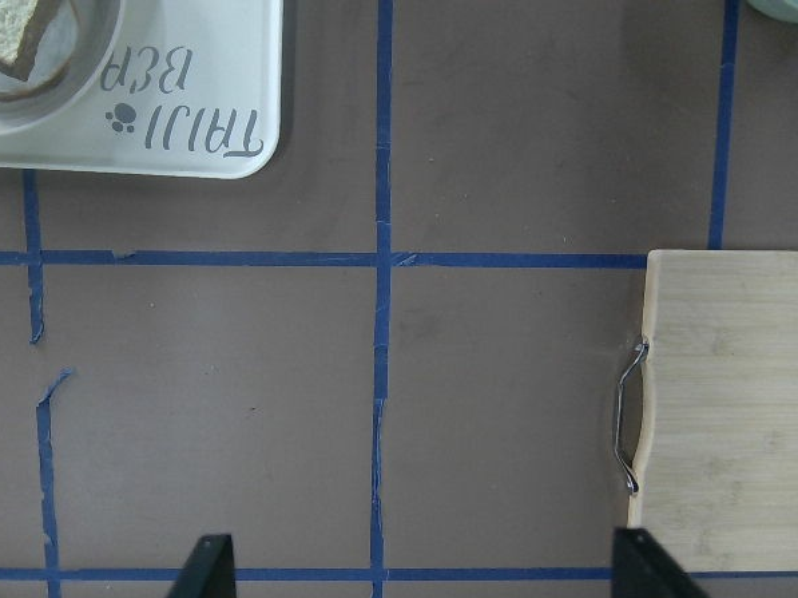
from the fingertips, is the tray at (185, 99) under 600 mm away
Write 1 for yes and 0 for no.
1
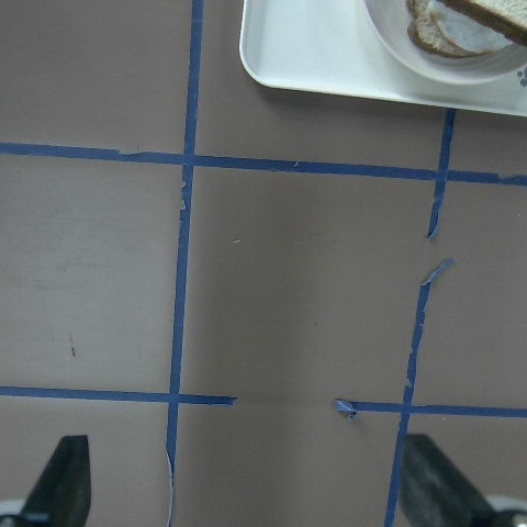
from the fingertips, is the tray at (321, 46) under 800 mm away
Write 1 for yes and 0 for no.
1
